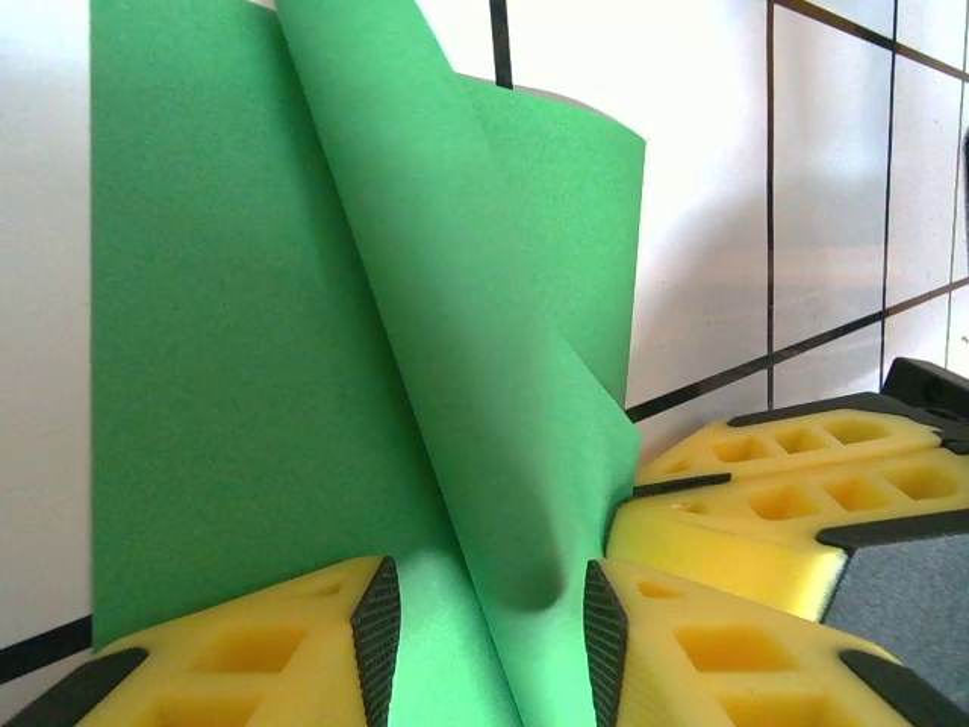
1. What's the spacing between the jaw tips and the green sheet seen at <264, 455> (cm)?
4.0
